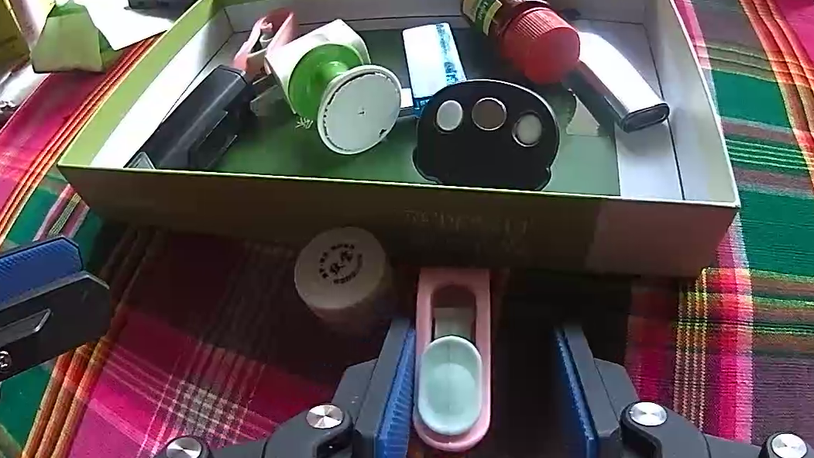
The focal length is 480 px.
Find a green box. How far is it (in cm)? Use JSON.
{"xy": [406, 221], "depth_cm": 12.9}
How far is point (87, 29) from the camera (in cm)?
22.6
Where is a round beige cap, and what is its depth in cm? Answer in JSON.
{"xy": [344, 279], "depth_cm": 12.3}
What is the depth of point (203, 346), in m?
0.130
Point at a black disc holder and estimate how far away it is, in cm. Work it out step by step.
Pixel: (487, 136)
Edges: (417, 129), (559, 137)
Size in pixels = sqrt((559 - 417)^2 + (137 - 129)^2) = 142 px
Real size ≈ 4.7 cm
Distance from the camera = focal length * real size / size in pixels = 480 * 4.7 / 142 = 15.9 cm
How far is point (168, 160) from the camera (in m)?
0.146
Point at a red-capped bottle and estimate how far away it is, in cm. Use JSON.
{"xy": [522, 27], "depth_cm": 17.6}
